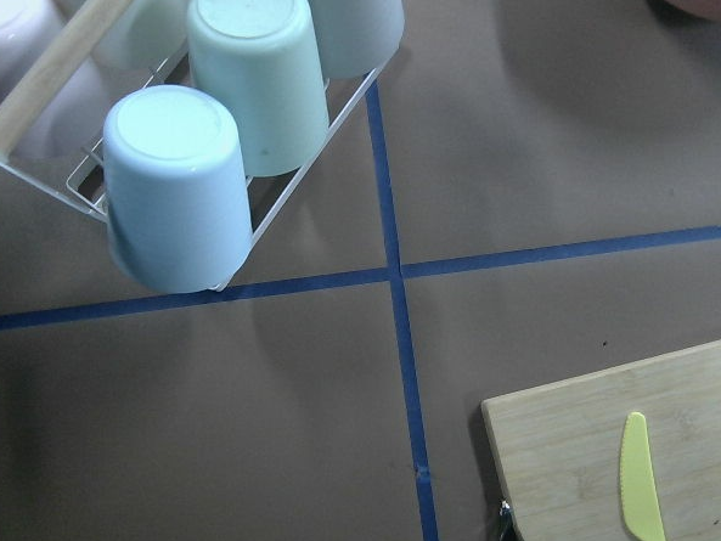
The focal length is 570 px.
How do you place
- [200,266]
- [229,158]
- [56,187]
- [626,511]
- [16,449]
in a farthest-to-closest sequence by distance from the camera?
[56,187] > [16,449] > [626,511] > [200,266] > [229,158]

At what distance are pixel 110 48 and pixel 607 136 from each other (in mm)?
327

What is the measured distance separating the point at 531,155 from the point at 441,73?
8.8cm

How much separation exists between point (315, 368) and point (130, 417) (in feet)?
0.41

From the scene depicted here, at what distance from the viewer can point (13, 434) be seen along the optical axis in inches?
14.64

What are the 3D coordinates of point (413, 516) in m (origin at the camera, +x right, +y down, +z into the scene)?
(0.034, 0.157, 0.362)

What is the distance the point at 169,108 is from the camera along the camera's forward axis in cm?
24.9

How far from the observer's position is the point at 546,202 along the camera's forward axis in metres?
0.39

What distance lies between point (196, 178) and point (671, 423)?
1.052 ft

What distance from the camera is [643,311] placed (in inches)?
14.99

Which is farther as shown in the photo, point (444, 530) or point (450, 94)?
point (450, 94)

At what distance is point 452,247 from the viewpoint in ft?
1.28

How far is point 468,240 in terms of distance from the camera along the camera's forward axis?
0.39m

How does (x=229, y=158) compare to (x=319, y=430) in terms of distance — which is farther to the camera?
(x=319, y=430)

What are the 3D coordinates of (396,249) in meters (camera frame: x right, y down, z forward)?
(0.025, -0.014, 0.390)

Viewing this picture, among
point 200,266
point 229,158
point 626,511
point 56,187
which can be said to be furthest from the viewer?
point 56,187

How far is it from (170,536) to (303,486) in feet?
0.29

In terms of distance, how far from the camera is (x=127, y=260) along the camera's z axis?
28.1cm

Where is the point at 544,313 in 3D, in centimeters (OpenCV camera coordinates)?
(12.5, 2.9, 38.2)

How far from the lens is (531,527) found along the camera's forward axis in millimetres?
347

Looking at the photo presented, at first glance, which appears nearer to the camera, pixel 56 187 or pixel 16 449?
pixel 16 449

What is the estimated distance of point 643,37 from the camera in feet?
1.35

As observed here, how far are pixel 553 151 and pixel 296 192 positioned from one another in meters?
0.18
